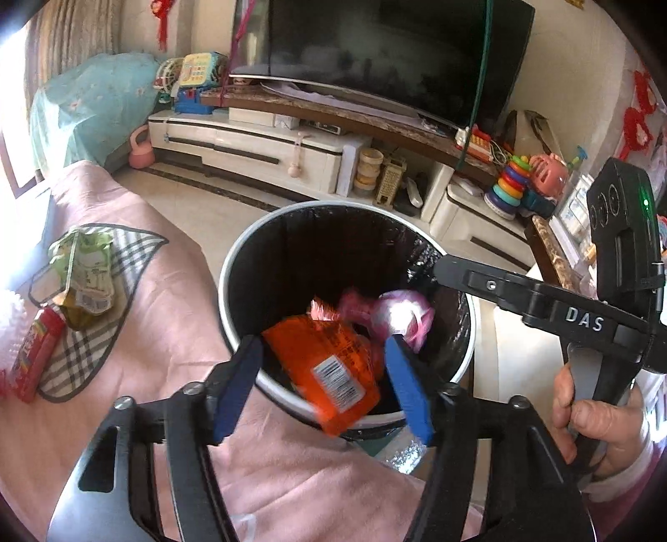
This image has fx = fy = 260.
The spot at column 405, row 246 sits 25.1 cm from the camera.
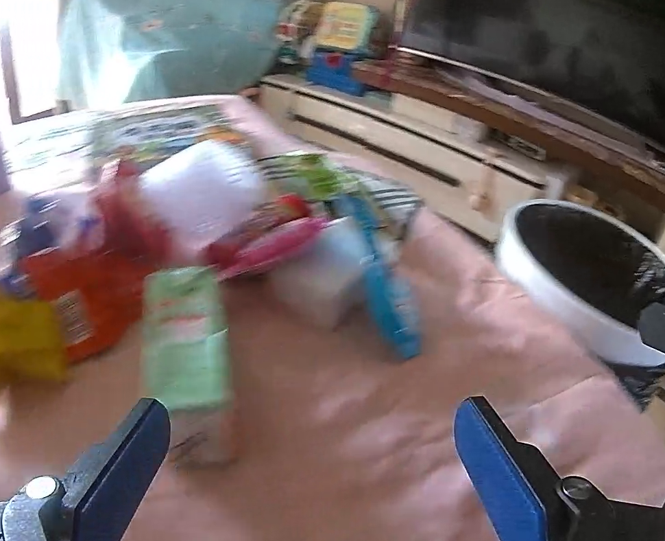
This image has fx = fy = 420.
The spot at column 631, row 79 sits 87.7 cm from the camera.
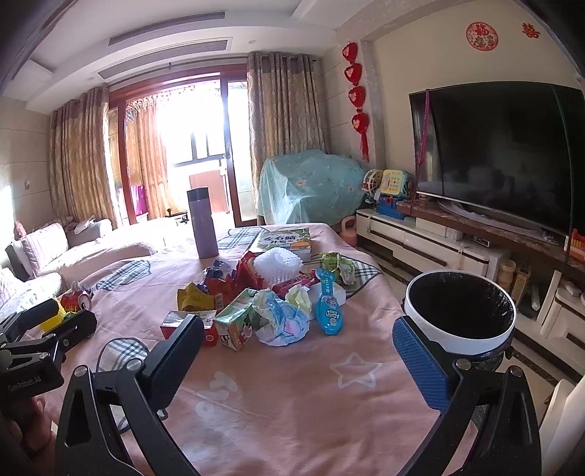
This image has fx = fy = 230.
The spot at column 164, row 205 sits 337.5 cm from the camera.
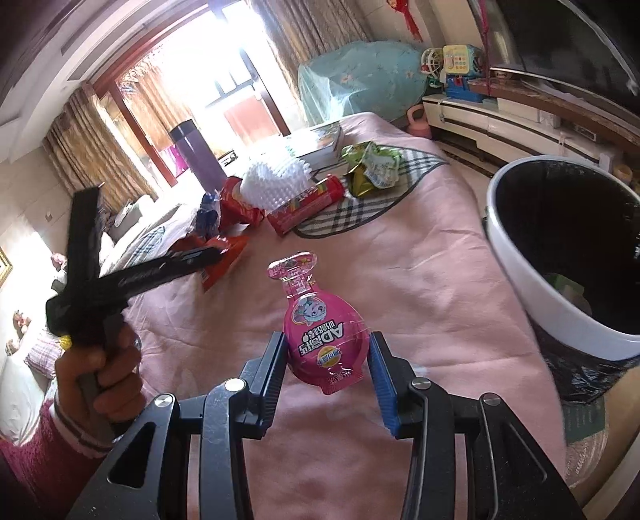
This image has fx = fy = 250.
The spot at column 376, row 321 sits 15.2 cm from the camera.
